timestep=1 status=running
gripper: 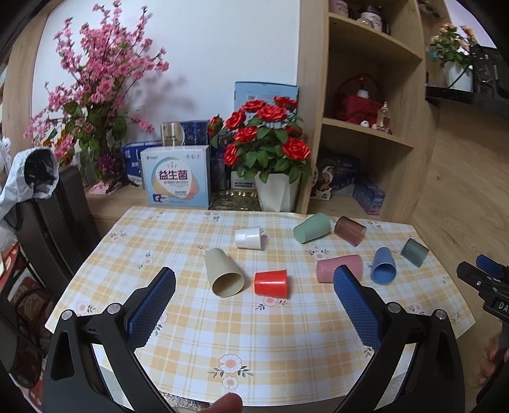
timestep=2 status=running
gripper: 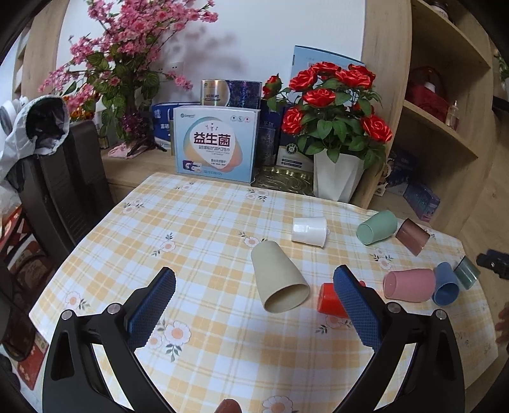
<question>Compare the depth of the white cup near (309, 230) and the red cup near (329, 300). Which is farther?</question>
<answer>white cup</answer>
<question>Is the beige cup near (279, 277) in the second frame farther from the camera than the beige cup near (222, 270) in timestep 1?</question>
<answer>No</answer>
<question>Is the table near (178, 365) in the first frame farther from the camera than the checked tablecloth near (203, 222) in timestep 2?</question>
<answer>No</answer>
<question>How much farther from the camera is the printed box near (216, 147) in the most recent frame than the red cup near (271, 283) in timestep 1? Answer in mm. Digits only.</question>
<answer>217</answer>
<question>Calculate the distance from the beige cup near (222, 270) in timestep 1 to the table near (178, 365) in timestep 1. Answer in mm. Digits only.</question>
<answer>212</answer>
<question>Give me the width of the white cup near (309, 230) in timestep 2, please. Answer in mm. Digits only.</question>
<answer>70</answer>
